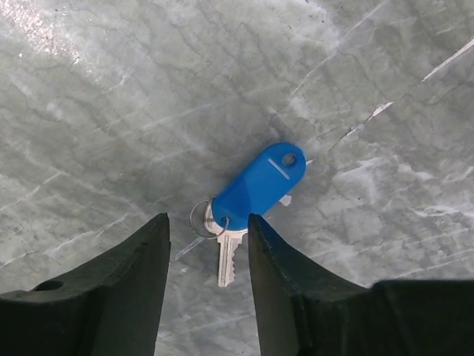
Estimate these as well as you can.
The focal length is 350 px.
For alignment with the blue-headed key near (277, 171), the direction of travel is right.
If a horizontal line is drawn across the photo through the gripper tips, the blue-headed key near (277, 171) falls above it.
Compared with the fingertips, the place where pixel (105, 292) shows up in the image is lower.
